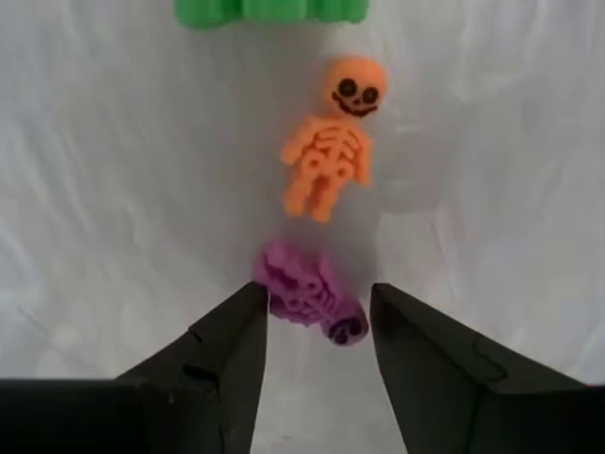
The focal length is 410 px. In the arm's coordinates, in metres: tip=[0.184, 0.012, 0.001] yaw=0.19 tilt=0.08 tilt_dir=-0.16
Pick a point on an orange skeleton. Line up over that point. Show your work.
Orange skeleton: at (332, 136)
Spot straight below the gripper: (318, 298)
Gap right in the image ≈ -0.001 m
Gap up in the image ≈ 0.045 m
Image right, in the arm's axes = (cos(yaw), sin(yaw)) = (cos(0.19), sin(0.19)) = (0.982, 0.189)
Image up, in the arm's axes = (-sin(yaw), cos(yaw)) = (-0.189, 0.982)
Move = gap right × image right + gap up × image up = -0.001 × (0.982, 0.189) + 0.045 × (-0.189, 0.982) = (-0.009, 0.044) m
Target = tip + move = (0.184, 0.012) + (-0.009, 0.044) = (0.175, 0.056) m
Length of the move = √((-0.009)² + 0.044²) = 0.045 m
Lined up before the move (within 0.02 m)? 0.045 ≥ 0.02, so no
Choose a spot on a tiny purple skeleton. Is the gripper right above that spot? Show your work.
Tiny purple skeleton: at (310, 293)
Spot straight below the gripper: (318, 298)
Gap right in the image ≈ -0.004 m
Gap up in the image ≈ 0.008 m
Image right, in the arm's axes = (cos(yaw), sin(yaw)) = (cos(0.19), sin(0.19)) = (0.982, 0.189)
Image up, in the arm's axes = (-sin(yaw), cos(yaw)) = (-0.189, 0.982)
Move = gap right × image right + gap up × image up = -0.004 × (0.982, 0.189) + 0.008 × (-0.189, 0.982) = (-0.005, 0.007) m
Target = tip + move = (0.184, 0.012) + (-0.005, 0.007) = (0.179, 0.019) m
Length of the move = √((-0.005)² + 0.007²) = 0.009 m
Lined up (within 0.02 m)? 0.009 < 0.02, so yes
